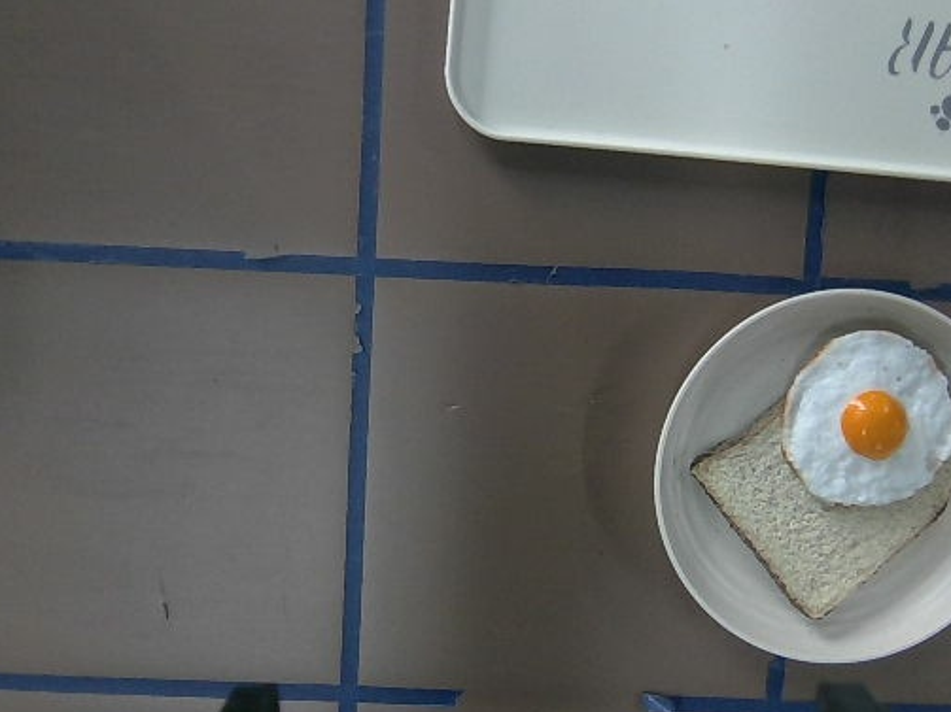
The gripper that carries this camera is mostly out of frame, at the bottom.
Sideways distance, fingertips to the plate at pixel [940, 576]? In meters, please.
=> About 0.244 m right, I think.
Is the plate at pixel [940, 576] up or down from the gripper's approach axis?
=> Move the gripper down.
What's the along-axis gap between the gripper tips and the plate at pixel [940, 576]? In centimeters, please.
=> Around 31.1 cm forward.
